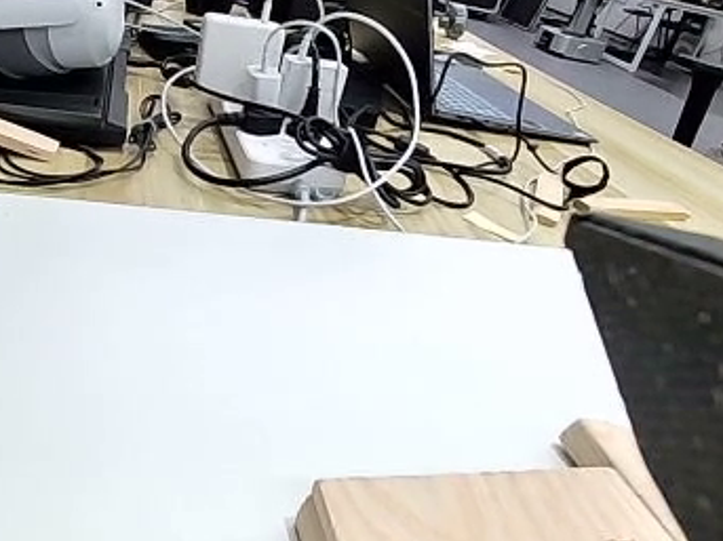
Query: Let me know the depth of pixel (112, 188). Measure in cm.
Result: Approximately 46.3 centimetres
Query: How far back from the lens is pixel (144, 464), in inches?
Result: Approximately 10.5 inches
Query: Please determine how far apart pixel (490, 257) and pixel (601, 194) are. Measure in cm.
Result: Approximately 28.6 centimetres
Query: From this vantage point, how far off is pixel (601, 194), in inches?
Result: Approximately 29.5 inches
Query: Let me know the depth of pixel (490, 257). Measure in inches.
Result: Approximately 20.7 inches
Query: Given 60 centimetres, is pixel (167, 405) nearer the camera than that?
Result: Yes
